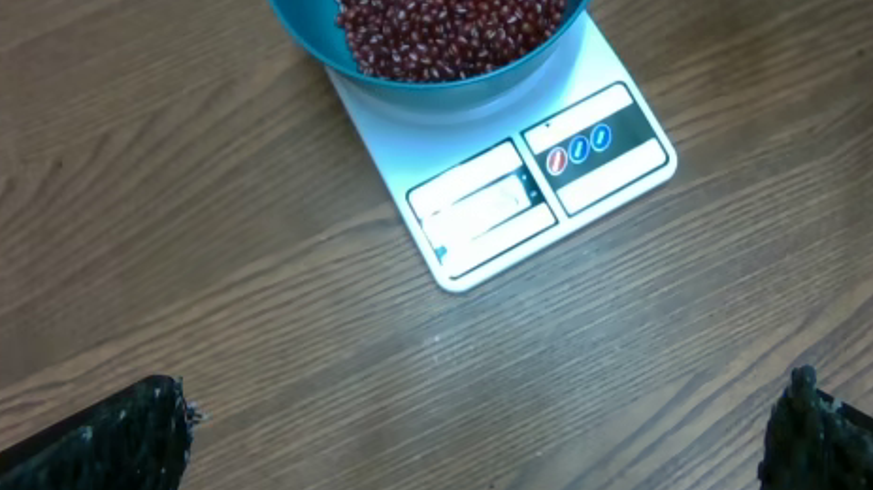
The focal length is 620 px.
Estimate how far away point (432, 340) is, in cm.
33.9
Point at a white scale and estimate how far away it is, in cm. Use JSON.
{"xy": [508, 168], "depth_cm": 34.4}
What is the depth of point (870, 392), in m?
0.324
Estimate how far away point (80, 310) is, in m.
0.352
